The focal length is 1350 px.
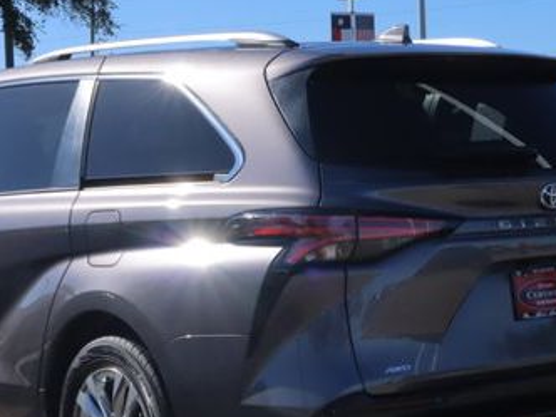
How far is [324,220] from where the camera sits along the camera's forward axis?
4.41m

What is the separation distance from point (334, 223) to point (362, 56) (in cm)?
72

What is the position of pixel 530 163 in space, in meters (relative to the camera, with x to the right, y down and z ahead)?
(0.91, -0.16, 4.89)

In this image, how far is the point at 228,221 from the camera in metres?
4.58

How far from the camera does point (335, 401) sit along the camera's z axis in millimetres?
4329

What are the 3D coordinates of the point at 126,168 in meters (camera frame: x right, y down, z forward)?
(-0.58, -0.15, 5.11)

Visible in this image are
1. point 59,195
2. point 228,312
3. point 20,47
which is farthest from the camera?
point 20,47

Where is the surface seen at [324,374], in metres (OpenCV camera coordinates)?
(0.15, 0.54, 4.36)

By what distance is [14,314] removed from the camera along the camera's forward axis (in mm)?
5399

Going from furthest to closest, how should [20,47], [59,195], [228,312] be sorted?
[20,47]
[59,195]
[228,312]

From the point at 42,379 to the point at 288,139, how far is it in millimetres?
1475

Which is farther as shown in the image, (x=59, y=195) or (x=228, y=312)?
(x=59, y=195)

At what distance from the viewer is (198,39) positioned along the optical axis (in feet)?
17.3

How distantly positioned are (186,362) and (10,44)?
29.2 meters

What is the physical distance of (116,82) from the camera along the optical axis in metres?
5.34

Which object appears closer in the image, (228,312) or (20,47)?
(228,312)

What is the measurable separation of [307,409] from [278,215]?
0.65m

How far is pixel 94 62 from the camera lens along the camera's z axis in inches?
218

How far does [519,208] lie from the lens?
4.73m

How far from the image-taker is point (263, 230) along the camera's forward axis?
14.7 feet

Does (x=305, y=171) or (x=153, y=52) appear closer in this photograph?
(x=305, y=171)

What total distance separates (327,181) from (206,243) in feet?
1.55

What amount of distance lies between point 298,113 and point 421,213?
56 centimetres
